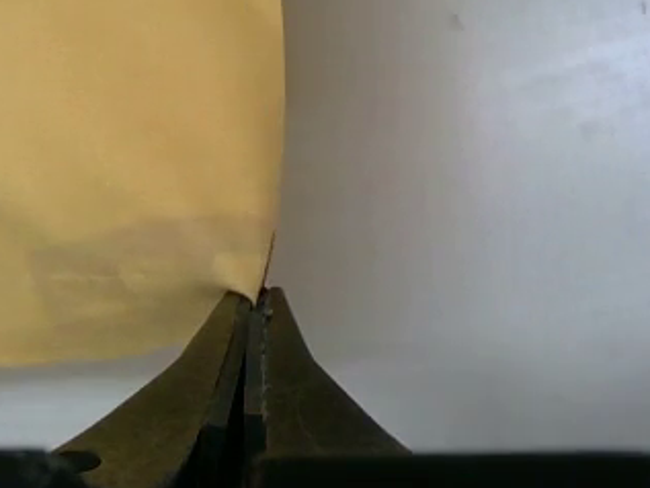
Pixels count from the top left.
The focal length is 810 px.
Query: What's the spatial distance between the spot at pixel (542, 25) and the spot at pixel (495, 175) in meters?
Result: My estimate is 0.056 meters.
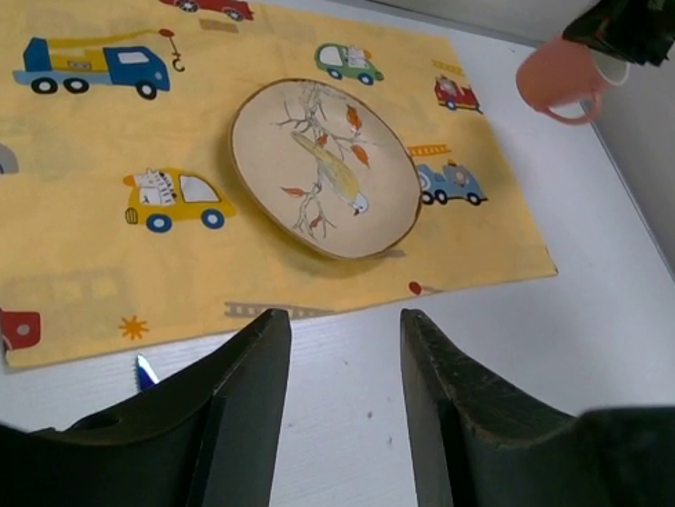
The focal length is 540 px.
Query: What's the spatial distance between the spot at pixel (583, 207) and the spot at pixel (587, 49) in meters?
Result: My estimate is 0.261 meters.
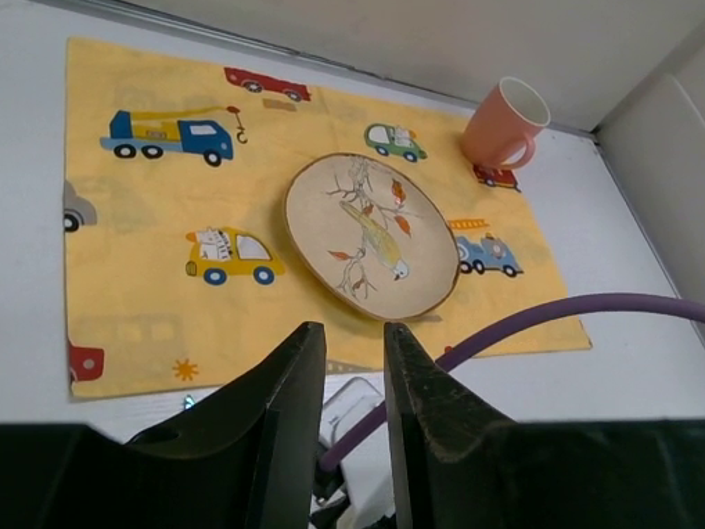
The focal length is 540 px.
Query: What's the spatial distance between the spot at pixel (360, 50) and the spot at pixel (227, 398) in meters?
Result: My estimate is 0.705 meters.
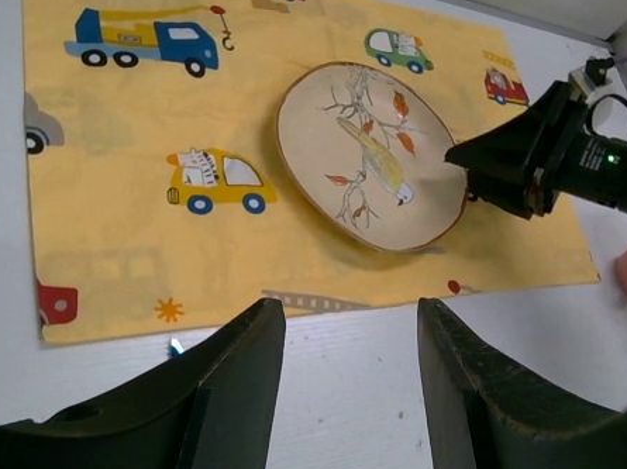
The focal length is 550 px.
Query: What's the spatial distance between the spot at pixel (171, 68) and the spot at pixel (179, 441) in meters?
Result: My estimate is 0.443 meters.
